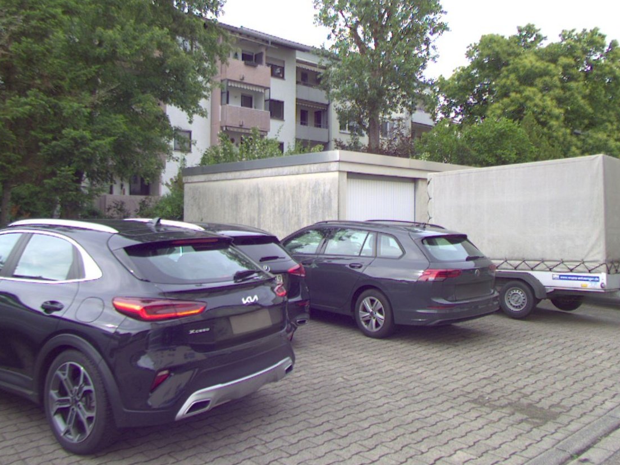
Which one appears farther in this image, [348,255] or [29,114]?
[29,114]

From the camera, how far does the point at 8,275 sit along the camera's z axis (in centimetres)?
423

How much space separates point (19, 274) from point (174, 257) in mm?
1274

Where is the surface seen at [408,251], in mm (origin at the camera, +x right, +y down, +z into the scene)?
(1242, 229, 7206)

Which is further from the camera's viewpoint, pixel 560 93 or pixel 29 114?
pixel 560 93

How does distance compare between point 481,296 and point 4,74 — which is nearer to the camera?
point 481,296

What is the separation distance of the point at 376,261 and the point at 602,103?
1337 inches

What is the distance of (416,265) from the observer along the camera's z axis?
700cm

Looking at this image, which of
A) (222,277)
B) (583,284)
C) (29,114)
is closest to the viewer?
(222,277)

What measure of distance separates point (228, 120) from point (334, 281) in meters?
25.9

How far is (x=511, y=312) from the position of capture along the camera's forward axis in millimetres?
9172

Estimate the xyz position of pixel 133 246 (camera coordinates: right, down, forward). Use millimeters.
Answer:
(-1226, 95, 3800)

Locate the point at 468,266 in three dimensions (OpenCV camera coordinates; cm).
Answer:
(197, 40, 710)

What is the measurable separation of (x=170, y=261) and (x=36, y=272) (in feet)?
3.89

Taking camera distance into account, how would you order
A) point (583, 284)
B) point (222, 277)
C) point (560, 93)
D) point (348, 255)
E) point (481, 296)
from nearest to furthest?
point (222, 277) → point (481, 296) → point (348, 255) → point (583, 284) → point (560, 93)

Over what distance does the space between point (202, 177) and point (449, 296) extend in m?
8.88

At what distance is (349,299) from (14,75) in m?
9.13

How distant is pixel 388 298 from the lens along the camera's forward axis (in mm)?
7240

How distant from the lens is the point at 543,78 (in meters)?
32.2

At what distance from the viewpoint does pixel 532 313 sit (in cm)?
960

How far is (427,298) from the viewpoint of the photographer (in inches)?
271

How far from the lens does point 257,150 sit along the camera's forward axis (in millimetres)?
16770

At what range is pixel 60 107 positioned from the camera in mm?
11926
